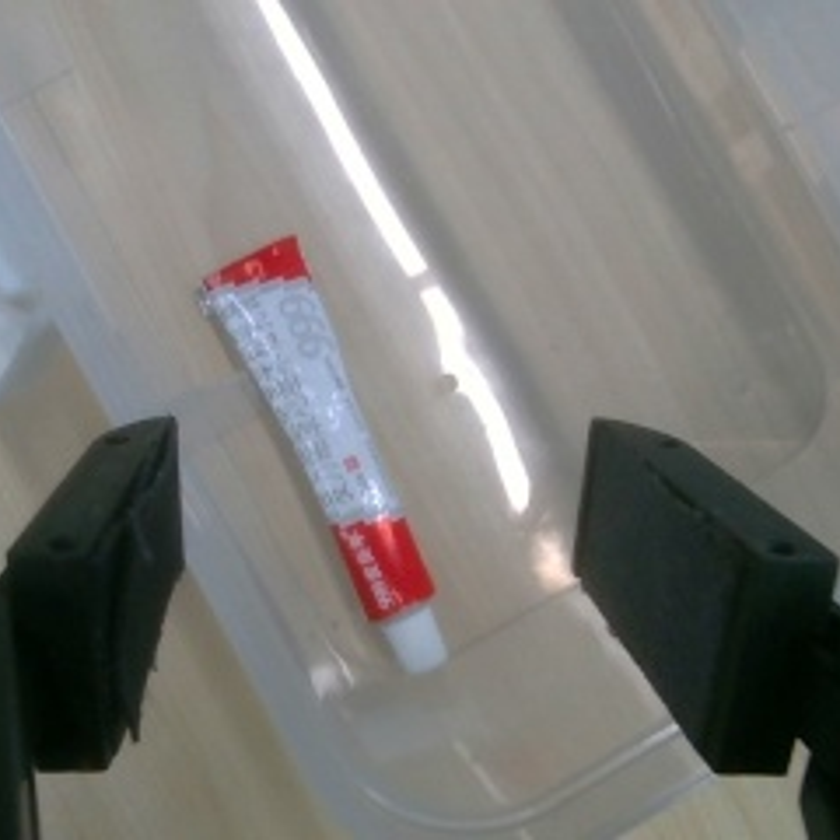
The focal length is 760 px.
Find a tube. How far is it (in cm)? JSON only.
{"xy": [264, 299], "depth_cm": 21.5}
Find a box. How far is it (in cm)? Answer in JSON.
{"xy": [670, 215], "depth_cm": 23.4}
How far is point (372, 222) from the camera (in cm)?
23.2
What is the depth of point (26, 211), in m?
0.134
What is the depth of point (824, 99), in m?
0.236
